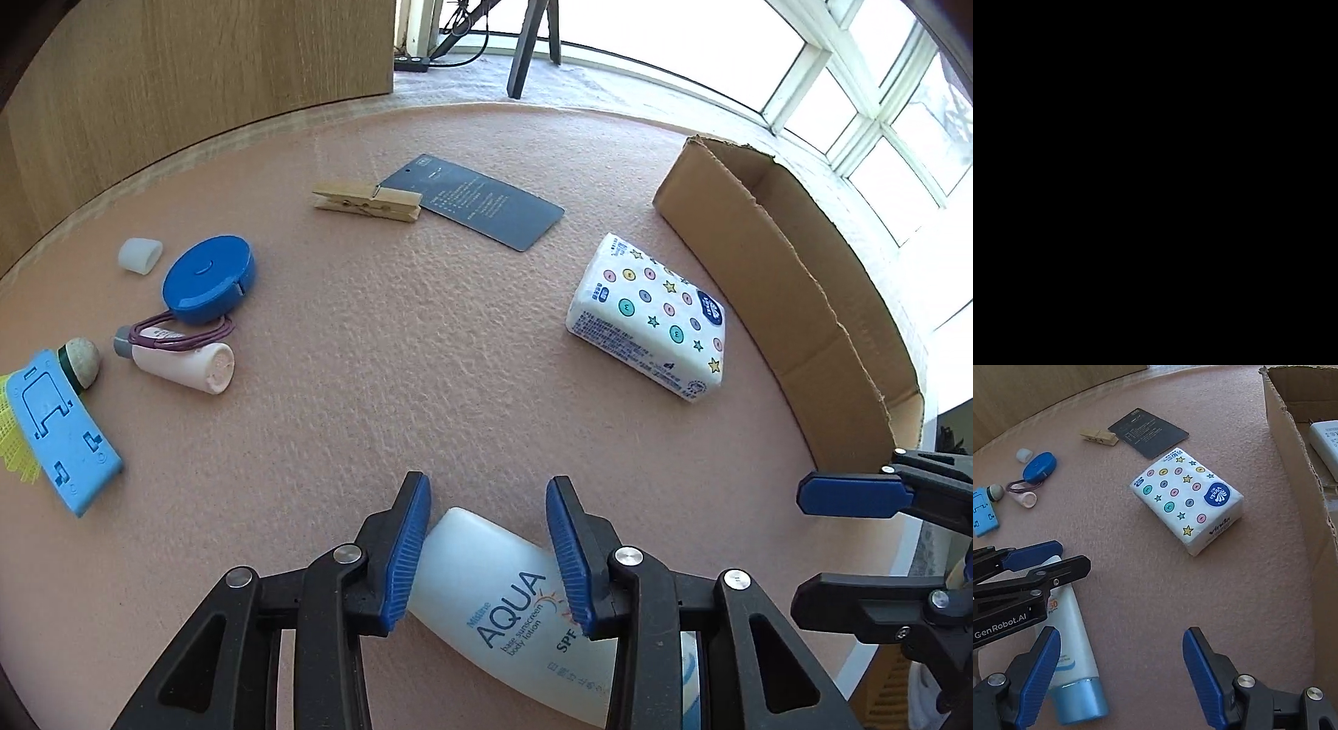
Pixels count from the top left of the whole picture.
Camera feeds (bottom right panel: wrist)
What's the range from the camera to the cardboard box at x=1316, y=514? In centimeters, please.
11.5cm
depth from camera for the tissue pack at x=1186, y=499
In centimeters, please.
17.0cm
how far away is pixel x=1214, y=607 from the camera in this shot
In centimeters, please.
16.3cm
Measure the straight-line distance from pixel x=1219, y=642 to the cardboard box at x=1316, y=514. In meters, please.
0.101m
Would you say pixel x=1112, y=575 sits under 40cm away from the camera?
yep
